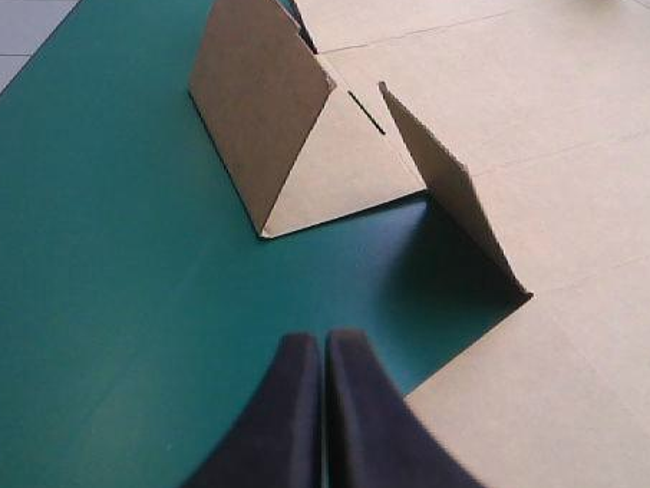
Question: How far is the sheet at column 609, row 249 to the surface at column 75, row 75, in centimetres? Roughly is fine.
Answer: about 40 cm

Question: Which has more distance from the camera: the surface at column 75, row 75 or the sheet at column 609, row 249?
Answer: the surface at column 75, row 75

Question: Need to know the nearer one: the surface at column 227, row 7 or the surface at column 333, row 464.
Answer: the surface at column 333, row 464

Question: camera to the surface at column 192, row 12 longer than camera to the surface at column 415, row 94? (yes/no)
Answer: yes

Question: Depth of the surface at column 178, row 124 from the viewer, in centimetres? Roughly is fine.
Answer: about 48 cm

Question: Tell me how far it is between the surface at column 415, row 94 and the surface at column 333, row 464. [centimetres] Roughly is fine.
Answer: about 43 cm

